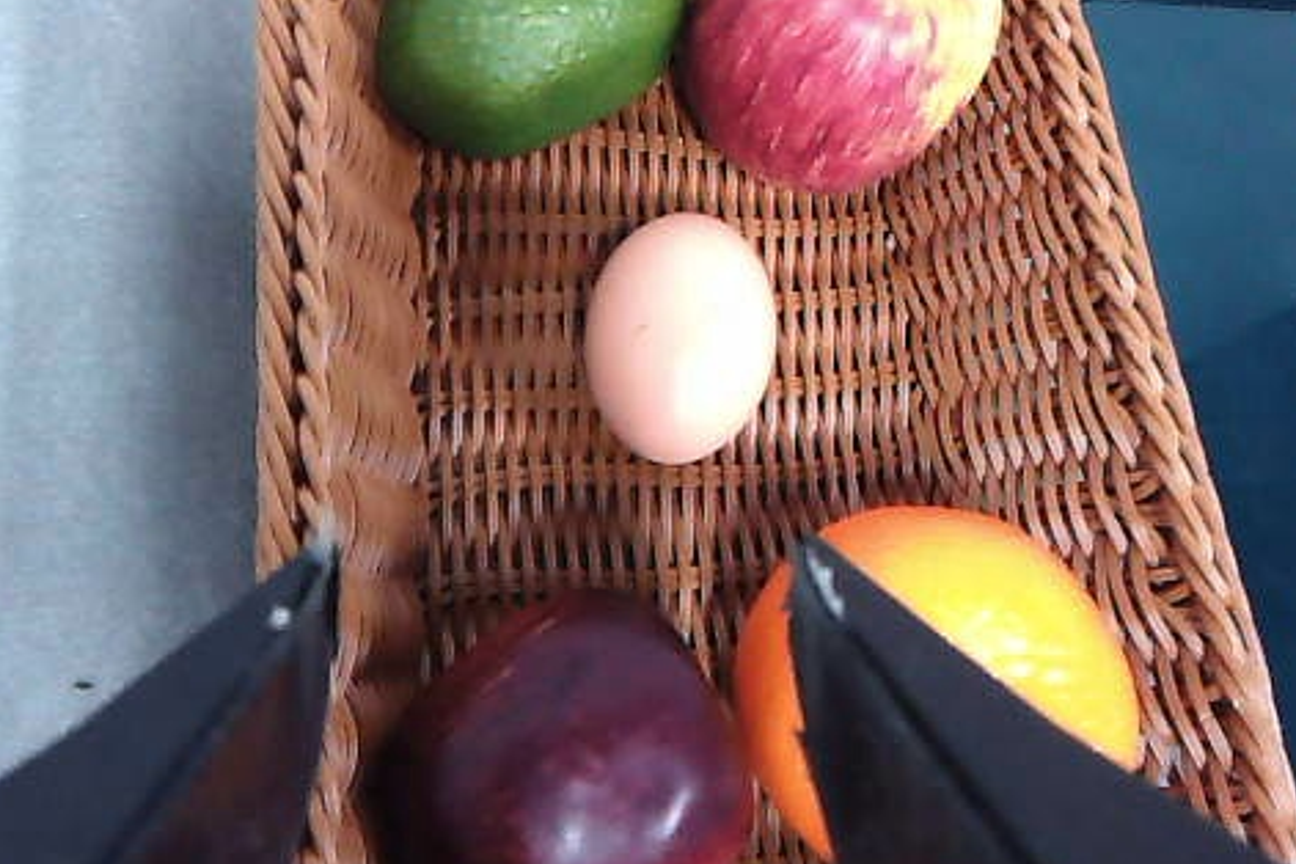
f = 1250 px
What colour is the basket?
Brown
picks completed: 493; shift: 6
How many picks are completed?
493 picks have been completed.
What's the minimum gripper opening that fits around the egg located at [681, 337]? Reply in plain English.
Roughly 4.4 centimetres.
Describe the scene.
A woven wicker basket holds an egg in the middle, with a green fruit and a red and yellow fruit above it. A dark purplish-red fruit and an orange one sit below, partly behind two black gripper fingers. The basket rests on a pale grey surface, with a dark blue area to the right.
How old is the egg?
Can't tell from a photo.
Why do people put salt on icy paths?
Salt lowers the freezing point of water, which helps the ice melt.
